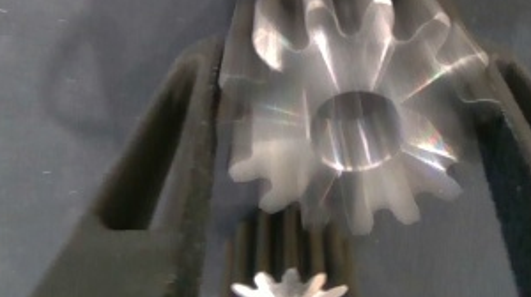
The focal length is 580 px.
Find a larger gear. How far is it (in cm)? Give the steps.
Position in the image: (346, 106)
Opposite edges: (225, 56), (426, 99)
Size in pixels = √((426 − 225)² + (99 − 56)²) = 206 px
Physical size ≈ 3.8 cm
Depth = focal length × physical size ÷ size in pixels = 580 × 3.8 ÷ 206 = 10.7 cm
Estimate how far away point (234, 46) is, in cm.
11.4
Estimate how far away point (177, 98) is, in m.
0.100
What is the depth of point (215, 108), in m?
0.102
